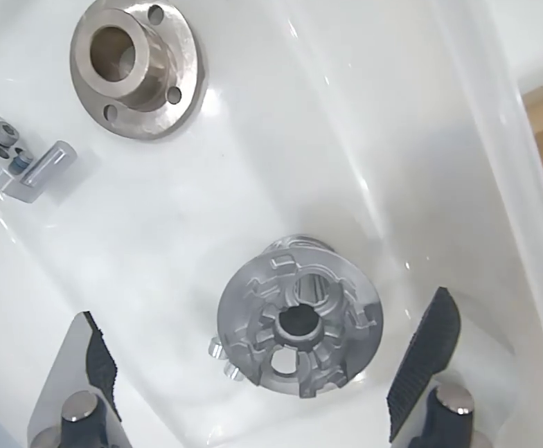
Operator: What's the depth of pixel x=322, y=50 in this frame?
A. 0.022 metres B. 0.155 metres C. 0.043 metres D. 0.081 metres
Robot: B
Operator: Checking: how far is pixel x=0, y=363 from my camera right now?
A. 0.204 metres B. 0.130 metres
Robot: A
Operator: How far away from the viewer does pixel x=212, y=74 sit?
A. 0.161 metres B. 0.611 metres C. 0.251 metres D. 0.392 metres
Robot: A
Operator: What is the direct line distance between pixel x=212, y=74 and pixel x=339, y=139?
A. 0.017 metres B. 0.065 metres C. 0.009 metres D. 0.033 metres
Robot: B
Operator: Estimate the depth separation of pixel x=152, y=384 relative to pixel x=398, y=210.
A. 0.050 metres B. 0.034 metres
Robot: B
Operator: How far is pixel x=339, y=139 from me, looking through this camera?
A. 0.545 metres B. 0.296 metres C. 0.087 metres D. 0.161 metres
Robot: D
